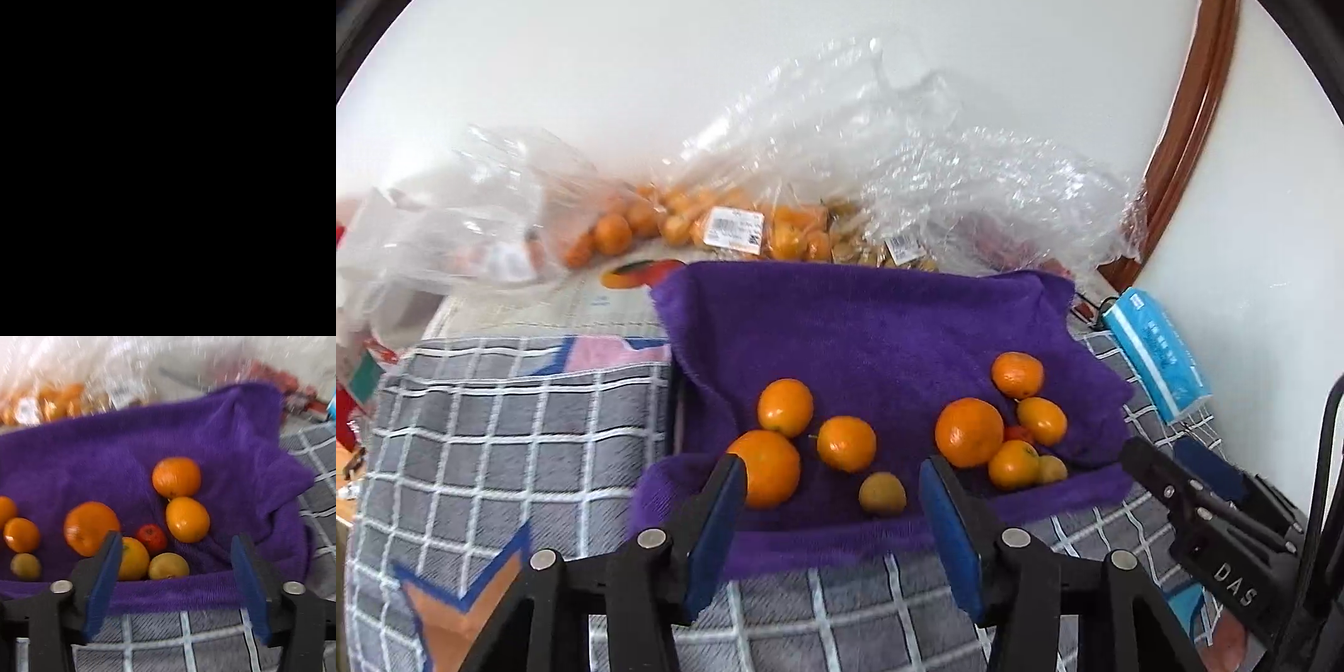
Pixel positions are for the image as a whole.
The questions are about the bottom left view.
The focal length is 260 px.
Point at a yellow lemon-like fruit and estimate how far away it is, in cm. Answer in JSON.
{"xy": [169, 566], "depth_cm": 16.5}
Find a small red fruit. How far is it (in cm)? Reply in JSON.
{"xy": [152, 537], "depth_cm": 18.6}
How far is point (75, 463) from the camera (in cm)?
27.7
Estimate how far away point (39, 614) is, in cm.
5.8
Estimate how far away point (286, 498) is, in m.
0.18
